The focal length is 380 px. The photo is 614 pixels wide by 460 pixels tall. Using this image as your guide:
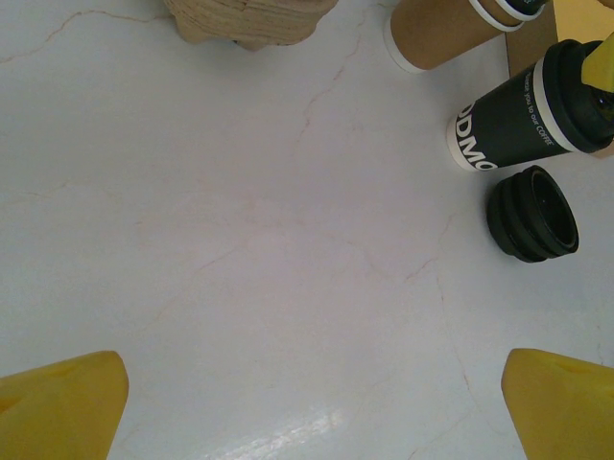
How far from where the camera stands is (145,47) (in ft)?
0.777

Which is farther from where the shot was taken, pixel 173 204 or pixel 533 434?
pixel 173 204

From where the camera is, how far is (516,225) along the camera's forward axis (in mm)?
343

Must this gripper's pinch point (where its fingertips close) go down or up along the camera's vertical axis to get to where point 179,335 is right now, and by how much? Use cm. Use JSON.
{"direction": "down", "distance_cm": 2.7}

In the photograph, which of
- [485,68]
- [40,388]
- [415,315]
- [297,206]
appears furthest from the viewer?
[485,68]

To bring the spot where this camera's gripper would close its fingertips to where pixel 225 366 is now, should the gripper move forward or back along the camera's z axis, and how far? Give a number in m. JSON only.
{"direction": "forward", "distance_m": 0.136}

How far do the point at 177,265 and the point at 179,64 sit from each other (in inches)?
5.20

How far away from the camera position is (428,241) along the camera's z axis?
332mm

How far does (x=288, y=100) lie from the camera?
0.284 m

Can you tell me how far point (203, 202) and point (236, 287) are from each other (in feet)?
0.189

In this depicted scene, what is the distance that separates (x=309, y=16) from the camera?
0.700 feet

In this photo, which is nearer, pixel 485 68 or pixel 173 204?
pixel 173 204

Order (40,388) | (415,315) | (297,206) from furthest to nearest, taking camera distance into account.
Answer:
(415,315), (297,206), (40,388)

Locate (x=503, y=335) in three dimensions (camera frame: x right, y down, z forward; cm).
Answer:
(18.9, 10.3, 36.2)

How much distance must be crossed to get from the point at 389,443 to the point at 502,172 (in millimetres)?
296

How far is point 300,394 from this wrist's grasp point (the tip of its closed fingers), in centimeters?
17.4

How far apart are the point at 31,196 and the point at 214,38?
15.6 centimetres

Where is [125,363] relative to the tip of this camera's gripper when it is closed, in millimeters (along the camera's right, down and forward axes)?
(-101, 38, 110)

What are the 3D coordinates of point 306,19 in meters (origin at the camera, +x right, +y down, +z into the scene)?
(-0.001, -0.121, 0.216)

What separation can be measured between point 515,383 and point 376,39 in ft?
1.081

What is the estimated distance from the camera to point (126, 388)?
96mm

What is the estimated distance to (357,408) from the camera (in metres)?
0.270

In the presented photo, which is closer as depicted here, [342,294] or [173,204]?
[173,204]

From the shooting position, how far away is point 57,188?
0.659 feet

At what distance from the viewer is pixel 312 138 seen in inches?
11.38

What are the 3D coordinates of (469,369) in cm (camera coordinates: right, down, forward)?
(14.4, 12.4, 33.2)

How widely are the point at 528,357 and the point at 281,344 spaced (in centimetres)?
18.4
